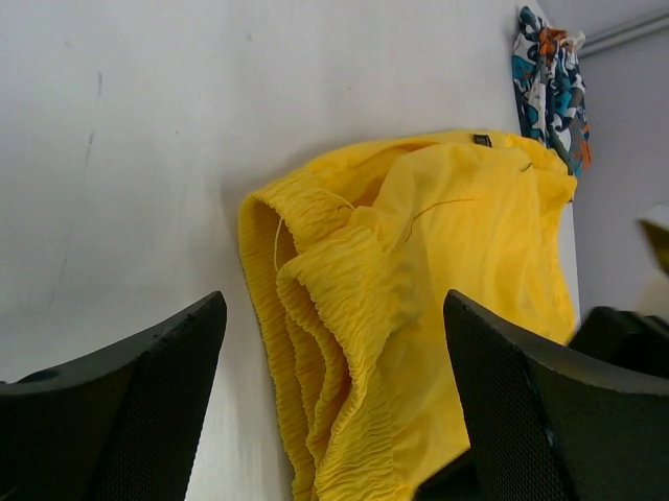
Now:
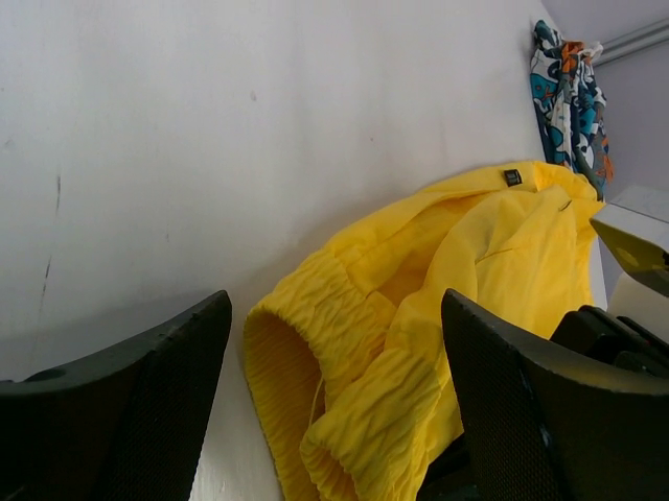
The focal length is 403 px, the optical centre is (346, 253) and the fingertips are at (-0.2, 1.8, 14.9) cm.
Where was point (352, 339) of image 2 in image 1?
[320, 229]
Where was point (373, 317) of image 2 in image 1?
[340, 222]
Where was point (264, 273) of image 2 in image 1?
[256, 181]
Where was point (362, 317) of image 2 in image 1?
[331, 219]
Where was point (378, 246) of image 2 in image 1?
[348, 171]
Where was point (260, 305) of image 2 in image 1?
[250, 194]
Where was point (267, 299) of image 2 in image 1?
[256, 191]
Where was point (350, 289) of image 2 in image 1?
[323, 198]
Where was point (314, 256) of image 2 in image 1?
[295, 171]
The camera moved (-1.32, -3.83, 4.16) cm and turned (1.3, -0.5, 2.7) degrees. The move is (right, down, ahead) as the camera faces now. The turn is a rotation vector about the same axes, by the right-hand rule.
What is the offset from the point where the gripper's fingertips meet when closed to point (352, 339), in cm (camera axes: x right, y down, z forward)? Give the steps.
Same point in image 1: (320, 229)
Lens distortion: small
Corrected for the turn = (320, 229) rotated by (-1.3, 0.5, -2.7) degrees = (323, 239)
Shift in y = 239 − 339 = -100 px
Pixels from centre = 239 − 253 = -14 px
Depth = (focal length × move down − pixels from centre × move ahead) / shift = (403 × (-3.83) − (-14) × 4.16) / (-100) = (-1543.49 − (-58.24)) / (-100) = -1485.25 / (-100) = 14.9 cm
Right of the camera = (x − centre x) × depth / focal length = (352 − 346) × 14.9 / 403 = 0.2 cm
Down from the camera = (y − centre y) × depth / focal length = (339 − 253) × 14.9 / 403 = 3.2 cm
Offset = (right, down, depth) − fingertips = (0.2, 3.2, 14.9) − (-0.2, 1.8, 14.9) = (0.4, 1.4, 0.0) cm
Is that point where the fingertips would close? yes
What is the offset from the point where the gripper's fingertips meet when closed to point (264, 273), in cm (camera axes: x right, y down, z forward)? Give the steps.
Same point in image 1: (256, 181)
Lens distortion: small
Corrected for the turn = (256, 181) rotated by (-1.3, 0.5, -2.7) degrees = (257, 195)
Shift in y = 195 − 273 = -78 px
Pixels from centre = 195 − 253 = -58 px
Depth = (focal length × move down − pixels from centre × move ahead) / shift = (403 × (-3.83) − (-58) × 4.16) / (-78) = (-1543.49 − (-241.28)) / (-78) = -1302.21 / (-78) = 16.7 cm
Right of the camera = (x − centre x) × depth / focal length = (264 − 346) × 16.7 / 403 = -3.4 cm
Down from the camera = (y − centre y) × depth / focal length = (273 − 253) × 16.7 / 403 = 0.8 cm
Offset = (right, down, depth) − fingertips = (-3.4, 0.8, 16.7) − (-0.2, 1.8, 14.9) = (-3.2, -1.0, 1.8) cm
Is that point where the fingertips would close? no
